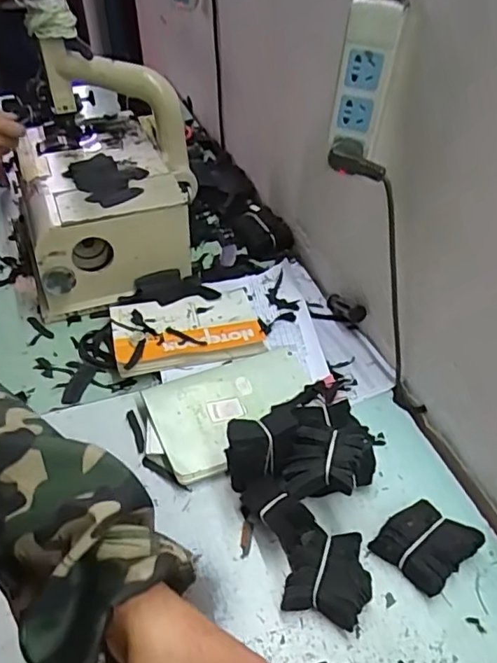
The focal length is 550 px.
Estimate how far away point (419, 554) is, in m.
0.536
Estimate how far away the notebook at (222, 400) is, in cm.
67.8
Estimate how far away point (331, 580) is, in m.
0.520
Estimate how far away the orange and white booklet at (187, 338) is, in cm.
77.2
